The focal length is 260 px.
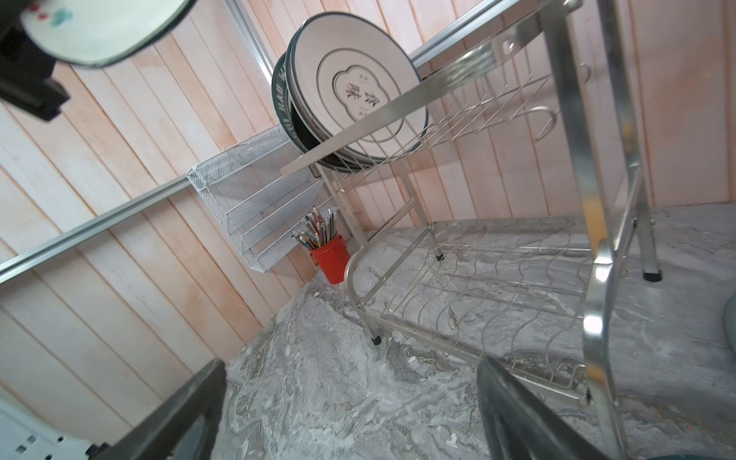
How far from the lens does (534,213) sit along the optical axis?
55.5cm

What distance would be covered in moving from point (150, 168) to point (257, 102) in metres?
0.364

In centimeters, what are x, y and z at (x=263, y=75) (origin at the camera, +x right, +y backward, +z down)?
(-28.5, -85.6, -46.8)

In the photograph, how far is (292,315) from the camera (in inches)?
27.90

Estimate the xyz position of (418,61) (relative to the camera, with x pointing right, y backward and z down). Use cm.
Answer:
(13.9, -52.7, -31.6)

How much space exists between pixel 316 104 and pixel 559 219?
1.629 feet

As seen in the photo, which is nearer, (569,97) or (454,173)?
(569,97)

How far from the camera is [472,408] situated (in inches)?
12.05

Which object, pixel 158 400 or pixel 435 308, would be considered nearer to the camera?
pixel 435 308

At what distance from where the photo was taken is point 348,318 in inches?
22.41

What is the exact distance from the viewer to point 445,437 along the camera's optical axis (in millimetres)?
297

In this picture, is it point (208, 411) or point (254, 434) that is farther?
point (254, 434)

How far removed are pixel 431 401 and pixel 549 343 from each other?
0.540 ft

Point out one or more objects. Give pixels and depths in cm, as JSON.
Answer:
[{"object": "dish rack", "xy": [598, 239], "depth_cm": 19.8}]

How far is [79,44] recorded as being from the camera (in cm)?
17.1

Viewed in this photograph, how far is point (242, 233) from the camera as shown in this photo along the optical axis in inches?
27.19

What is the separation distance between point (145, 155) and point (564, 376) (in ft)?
2.992

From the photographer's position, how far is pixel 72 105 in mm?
588
